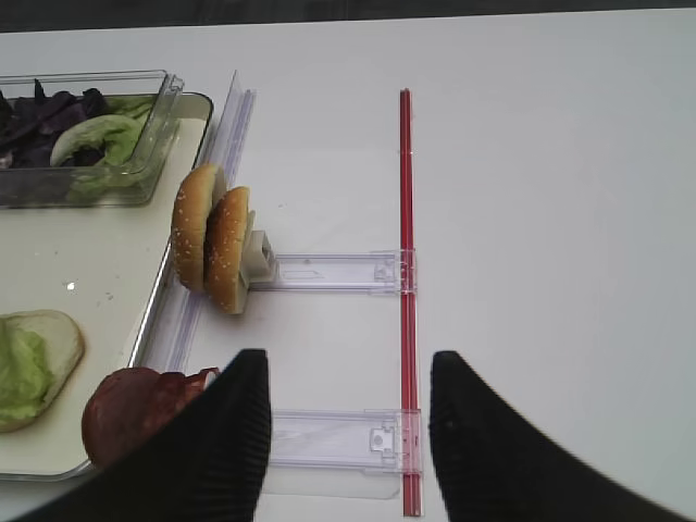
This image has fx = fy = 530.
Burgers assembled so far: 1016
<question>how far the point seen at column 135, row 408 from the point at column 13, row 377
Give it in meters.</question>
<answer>0.104</answer>
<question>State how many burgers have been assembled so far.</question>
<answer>1016 burgers</answer>
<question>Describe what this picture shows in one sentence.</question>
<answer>A black two-fingered gripper is over a white table with bun pieces in a clear plastic rack, a tray holding a bun half topped with something green, and a clear container of leafy greens.</answer>
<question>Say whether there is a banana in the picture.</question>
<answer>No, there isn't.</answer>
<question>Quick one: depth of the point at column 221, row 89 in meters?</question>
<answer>0.572</answer>
